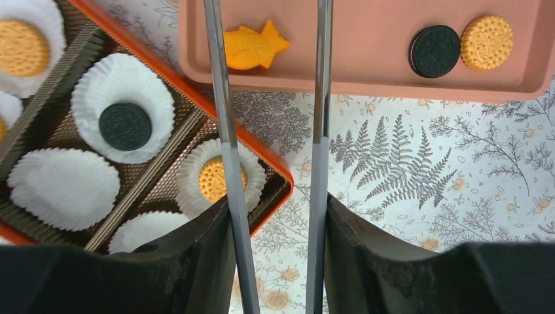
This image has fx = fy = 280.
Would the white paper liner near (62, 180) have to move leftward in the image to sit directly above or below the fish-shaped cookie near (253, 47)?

No.

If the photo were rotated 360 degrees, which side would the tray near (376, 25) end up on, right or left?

Right.

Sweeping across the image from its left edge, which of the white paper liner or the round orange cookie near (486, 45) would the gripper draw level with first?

The white paper liner.

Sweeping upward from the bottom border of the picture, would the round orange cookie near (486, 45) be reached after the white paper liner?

Yes.

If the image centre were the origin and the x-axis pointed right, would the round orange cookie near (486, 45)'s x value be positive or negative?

Positive.

